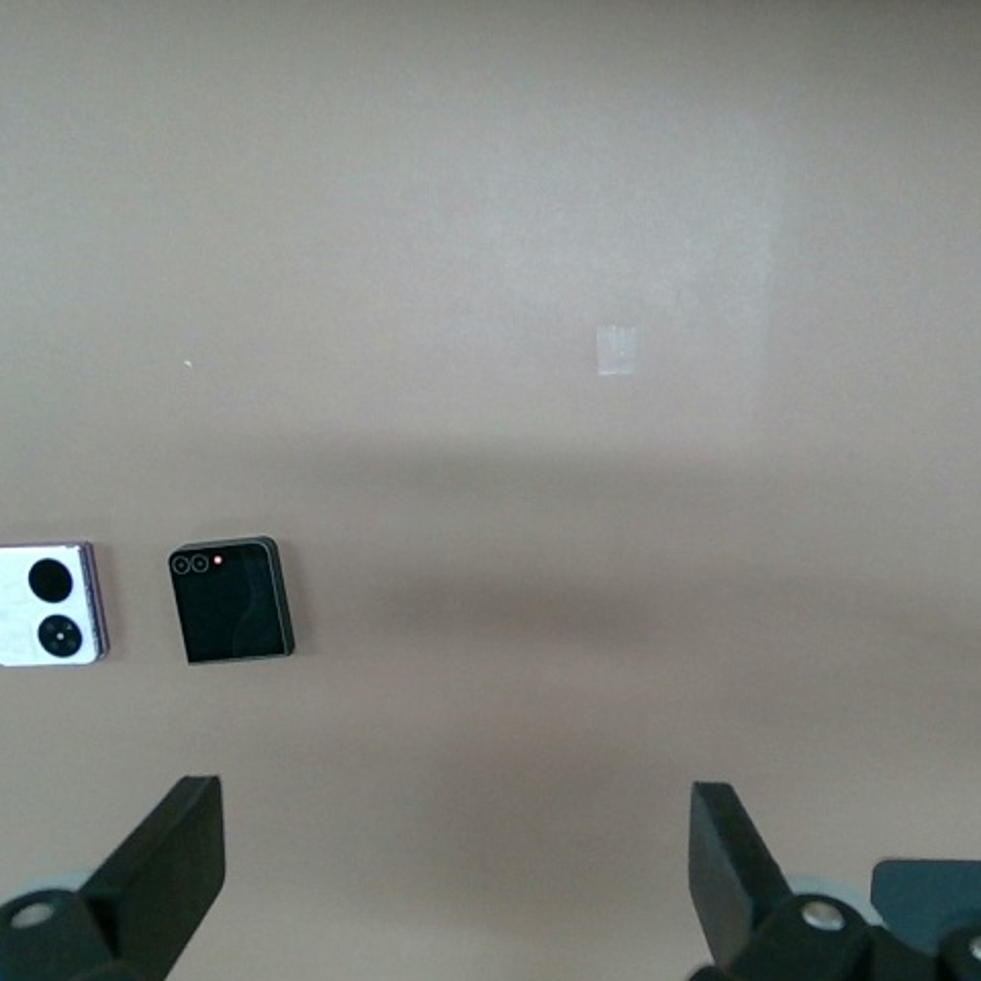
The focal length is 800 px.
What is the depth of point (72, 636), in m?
0.544
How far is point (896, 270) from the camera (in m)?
0.481
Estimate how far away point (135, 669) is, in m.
0.562
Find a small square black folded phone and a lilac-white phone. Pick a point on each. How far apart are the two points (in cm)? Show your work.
Small square black folded phone: pixel (229, 601), depth ≈ 53.7 cm
Lilac-white phone: pixel (41, 605), depth ≈ 54.1 cm
Difference across the image ≈ 13.2 cm
Depth difference = 54.1 − 53.7 = 0.4 cm
Distance = √(difference across the image² + depth difference²) = √(13.2² + 0.4²) = 13.2 cm
